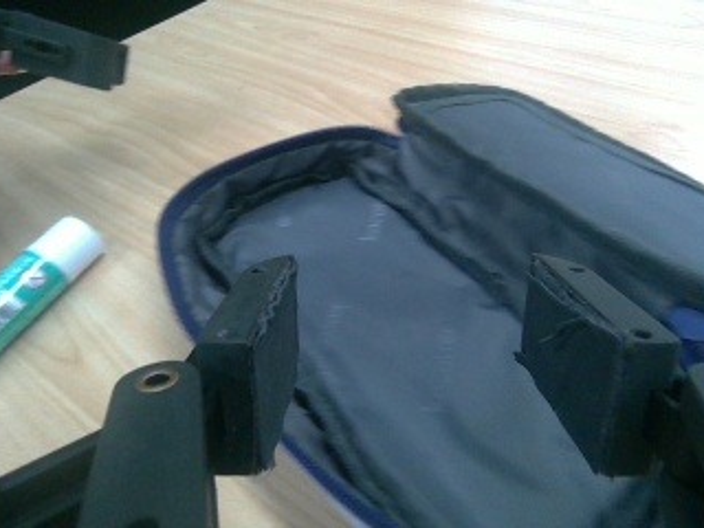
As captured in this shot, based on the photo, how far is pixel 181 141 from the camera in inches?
13.05

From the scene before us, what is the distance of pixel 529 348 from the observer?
0.093 m

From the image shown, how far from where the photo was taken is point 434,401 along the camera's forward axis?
17.6 cm

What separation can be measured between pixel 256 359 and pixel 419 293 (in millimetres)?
147

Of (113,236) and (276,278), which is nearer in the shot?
(276,278)

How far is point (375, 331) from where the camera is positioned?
0.200 meters

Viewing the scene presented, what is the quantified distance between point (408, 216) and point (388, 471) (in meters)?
0.124

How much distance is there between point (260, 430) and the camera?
0.237 ft

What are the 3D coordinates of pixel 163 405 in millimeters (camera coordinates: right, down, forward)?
(-24, 18, 61)

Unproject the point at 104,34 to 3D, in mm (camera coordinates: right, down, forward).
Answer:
(-257, -239, 504)

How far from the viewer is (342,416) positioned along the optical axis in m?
0.172

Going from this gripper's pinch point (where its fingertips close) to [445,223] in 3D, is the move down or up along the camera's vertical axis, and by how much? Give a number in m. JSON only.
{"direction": "up", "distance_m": 0.026}

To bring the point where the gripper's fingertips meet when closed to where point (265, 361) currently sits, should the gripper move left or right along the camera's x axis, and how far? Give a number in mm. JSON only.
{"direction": "left", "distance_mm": 27}

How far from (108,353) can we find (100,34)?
0.424 meters

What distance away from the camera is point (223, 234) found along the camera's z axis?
0.800 ft

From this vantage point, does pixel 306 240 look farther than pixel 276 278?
Yes

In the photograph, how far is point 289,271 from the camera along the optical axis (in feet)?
0.307

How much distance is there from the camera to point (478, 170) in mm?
218

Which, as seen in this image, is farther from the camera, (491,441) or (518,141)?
(518,141)

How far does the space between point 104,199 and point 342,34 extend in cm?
24.8

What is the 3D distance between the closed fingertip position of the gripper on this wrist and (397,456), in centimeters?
7.6

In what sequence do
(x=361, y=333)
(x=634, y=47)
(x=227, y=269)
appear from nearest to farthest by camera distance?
(x=361, y=333)
(x=227, y=269)
(x=634, y=47)

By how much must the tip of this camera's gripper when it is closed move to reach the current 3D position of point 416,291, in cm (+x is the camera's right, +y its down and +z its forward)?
(1.6, 0.6, 10.0)

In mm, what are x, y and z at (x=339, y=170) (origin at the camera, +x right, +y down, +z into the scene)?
(-6, -52, 269)

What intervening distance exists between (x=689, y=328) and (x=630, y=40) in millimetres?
299

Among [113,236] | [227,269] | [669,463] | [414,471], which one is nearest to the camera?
[669,463]

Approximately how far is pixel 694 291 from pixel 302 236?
164 millimetres
